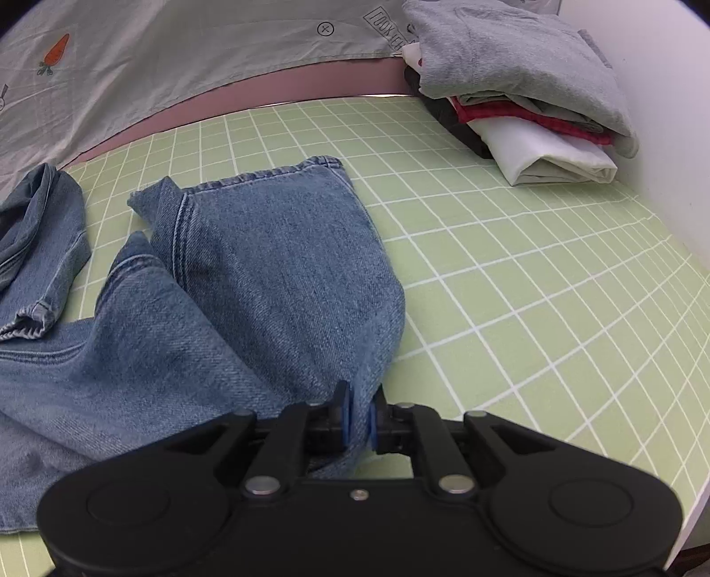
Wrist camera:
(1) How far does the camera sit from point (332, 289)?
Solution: Around 0.205 meters.
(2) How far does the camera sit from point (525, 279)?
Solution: Around 0.236 meters.
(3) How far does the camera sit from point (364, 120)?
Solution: Around 0.406 meters.
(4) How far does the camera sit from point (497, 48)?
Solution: Around 0.237 meters.
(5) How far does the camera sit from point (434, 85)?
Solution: Around 0.269 meters.
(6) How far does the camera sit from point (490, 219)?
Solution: Around 0.280 meters.
